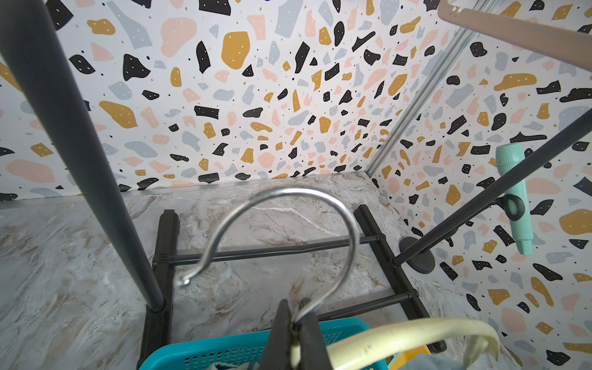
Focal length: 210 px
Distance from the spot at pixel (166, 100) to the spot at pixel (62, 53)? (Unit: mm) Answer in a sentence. The spot at pixel (62, 53) and the spot at pixel (166, 100) sit about 360 millimeters from each other.
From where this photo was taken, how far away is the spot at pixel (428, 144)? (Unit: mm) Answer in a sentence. From the lens, the spot at pixel (428, 144) is about 722 millimeters away.
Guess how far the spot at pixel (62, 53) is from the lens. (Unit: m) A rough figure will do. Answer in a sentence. The distance from the camera to the spot at pixel (62, 53) is 0.10 meters.
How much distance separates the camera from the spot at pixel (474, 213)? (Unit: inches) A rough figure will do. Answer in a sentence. From where the picture was taken, the spot at pixel (474, 213) is about 16 inches away.
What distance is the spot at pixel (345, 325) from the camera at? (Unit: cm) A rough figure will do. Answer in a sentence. In camera coordinates, the spot at pixel (345, 325) has a depth of 35 centimeters.
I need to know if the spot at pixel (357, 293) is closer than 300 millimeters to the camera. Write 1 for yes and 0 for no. 0
